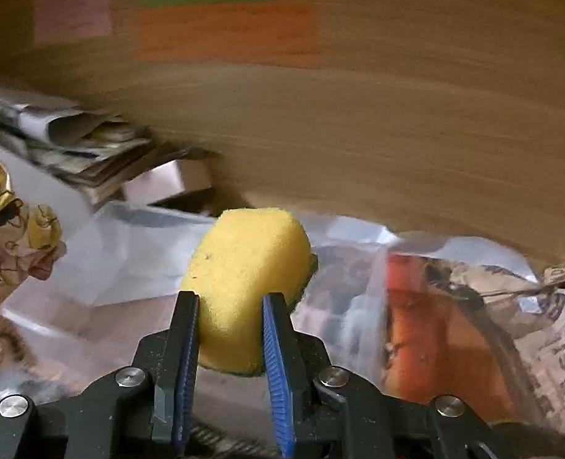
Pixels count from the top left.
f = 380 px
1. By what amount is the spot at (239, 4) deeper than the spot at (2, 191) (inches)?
Approximately 7.0 inches.
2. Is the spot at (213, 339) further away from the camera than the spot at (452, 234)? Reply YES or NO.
NO.
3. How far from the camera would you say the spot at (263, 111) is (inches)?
Approximately 14.7 inches.
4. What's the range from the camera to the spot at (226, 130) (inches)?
Approximately 15.6 inches.
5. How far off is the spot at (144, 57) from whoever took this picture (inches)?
Approximately 14.7 inches.
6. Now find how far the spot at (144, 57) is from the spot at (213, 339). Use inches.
Approximately 14.6 inches.
